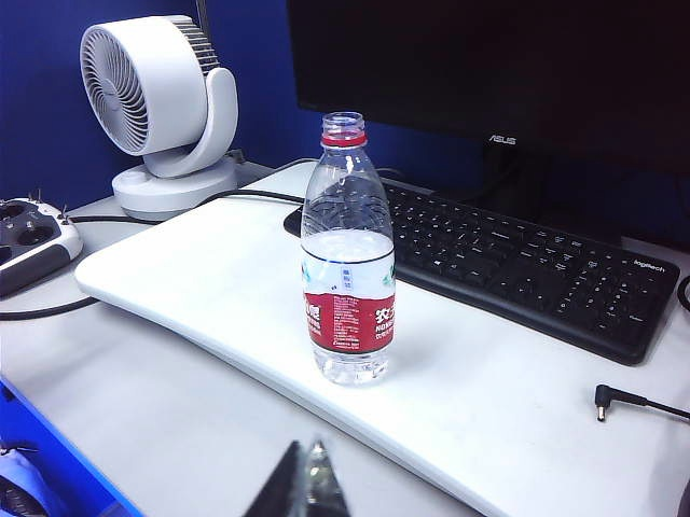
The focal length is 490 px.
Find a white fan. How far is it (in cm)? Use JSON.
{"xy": [163, 108], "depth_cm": 71.9}
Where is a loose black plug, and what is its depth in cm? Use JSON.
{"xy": [606, 397], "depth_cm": 38.6}
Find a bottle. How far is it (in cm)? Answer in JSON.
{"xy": [347, 253], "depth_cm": 35.9}
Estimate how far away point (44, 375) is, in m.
0.493
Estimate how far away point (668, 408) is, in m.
0.380
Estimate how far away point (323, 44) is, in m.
0.626
